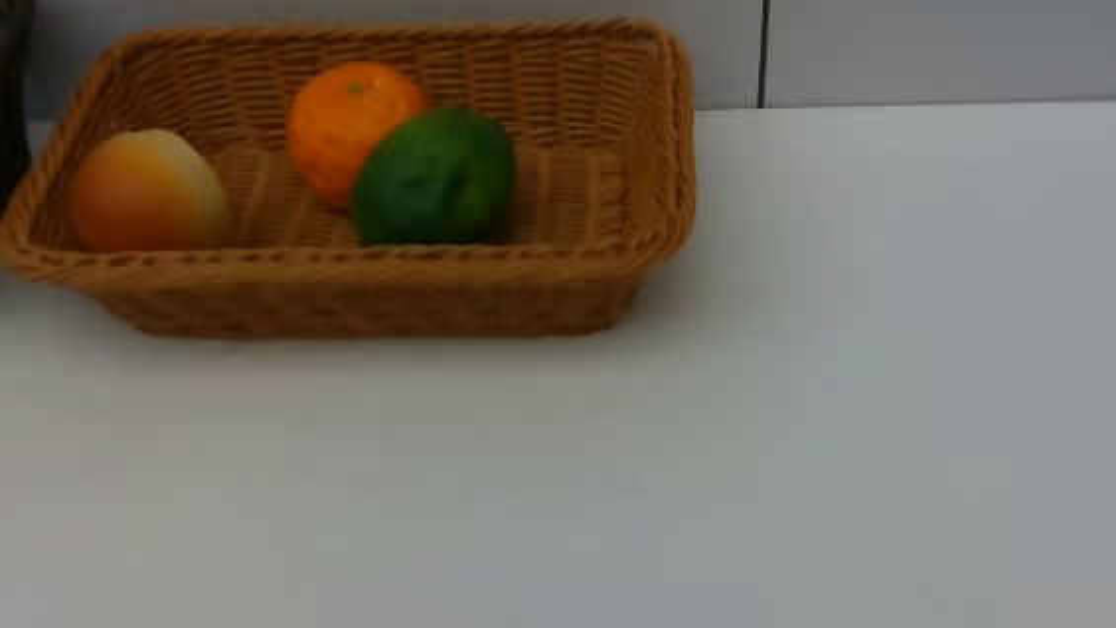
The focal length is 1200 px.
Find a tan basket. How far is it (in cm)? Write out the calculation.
Pixel: (396, 297)
Edges: (19, 187), (697, 176)
Size in pixels = √((697 − 19)² + (187 − 176)²) = 678 px
Actual size ≈ 29.9 cm
Distance from the camera = focal length × actual size / size in pixels = 1200 × 29.9 / 678 = 52.9 cm
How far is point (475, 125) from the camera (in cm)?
54.5
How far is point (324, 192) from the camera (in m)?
0.592
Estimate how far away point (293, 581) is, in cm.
46.4
